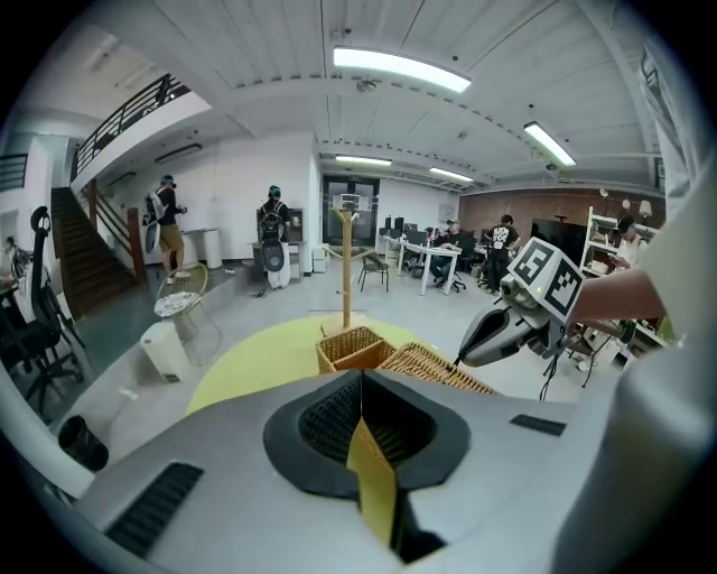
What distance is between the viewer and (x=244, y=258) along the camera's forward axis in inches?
118.49

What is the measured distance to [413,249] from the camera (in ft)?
9.484

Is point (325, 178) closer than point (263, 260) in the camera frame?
No

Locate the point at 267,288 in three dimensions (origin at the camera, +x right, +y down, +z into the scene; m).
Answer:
(-1.506, 0.070, 2.598)

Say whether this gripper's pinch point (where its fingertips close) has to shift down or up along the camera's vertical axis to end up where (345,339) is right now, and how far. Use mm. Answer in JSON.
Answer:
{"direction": "down", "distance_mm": 65}

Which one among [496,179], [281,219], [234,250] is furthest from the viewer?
[496,179]

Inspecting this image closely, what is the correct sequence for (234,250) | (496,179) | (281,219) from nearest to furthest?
(281,219) < (234,250) < (496,179)

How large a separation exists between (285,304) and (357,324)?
6.235ft

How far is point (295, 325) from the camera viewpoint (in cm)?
52.5

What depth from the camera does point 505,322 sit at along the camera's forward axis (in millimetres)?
179

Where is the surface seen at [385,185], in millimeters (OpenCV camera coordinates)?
(814, -2937, 4570)

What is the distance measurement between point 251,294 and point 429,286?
3.173m

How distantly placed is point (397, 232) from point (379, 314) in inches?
98.52

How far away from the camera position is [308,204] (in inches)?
112.71

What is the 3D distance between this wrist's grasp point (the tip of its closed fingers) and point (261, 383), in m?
0.341

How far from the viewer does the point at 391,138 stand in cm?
272.7

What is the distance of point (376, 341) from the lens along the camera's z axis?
0.357m

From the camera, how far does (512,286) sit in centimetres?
17.9

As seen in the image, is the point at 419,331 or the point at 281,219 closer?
the point at 419,331

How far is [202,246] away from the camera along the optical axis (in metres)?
2.630

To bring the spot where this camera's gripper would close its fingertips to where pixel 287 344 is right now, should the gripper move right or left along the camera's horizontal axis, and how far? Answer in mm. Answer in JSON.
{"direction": "left", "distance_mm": 208}

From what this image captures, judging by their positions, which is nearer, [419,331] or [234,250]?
[419,331]

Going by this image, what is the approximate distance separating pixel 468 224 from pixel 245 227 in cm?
605.6

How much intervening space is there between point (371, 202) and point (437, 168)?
2.163 meters

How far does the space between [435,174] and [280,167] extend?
385.6 cm

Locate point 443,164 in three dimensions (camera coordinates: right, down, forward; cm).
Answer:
(209.0, -297.6, 341.0)

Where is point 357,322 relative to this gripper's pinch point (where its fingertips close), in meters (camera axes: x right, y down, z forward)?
(-0.010, 0.072, 0.443)
